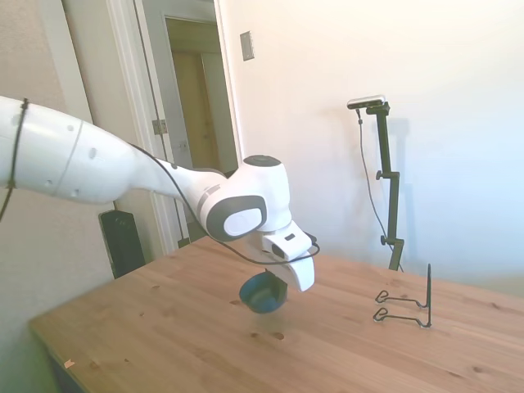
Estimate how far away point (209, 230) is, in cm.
55.0
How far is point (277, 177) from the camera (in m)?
0.568
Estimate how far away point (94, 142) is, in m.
0.416
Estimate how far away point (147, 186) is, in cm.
56.8
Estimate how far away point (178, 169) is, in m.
0.601
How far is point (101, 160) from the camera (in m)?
0.416
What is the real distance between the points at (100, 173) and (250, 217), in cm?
24.3
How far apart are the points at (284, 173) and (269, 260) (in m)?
0.200
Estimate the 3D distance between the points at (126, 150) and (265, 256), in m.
0.362
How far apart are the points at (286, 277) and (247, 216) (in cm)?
17.6
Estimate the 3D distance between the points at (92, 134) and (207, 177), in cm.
23.9
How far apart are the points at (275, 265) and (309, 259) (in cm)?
8.6
